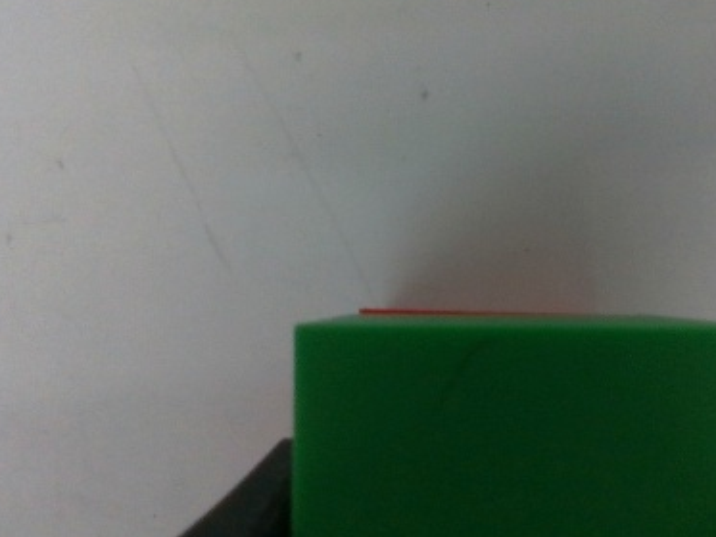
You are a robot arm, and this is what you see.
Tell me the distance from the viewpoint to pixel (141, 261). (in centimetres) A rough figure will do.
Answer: roughly 20 cm
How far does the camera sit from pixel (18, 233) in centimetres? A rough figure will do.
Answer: roughly 20 cm
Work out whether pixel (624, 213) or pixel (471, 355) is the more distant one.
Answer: pixel (624, 213)
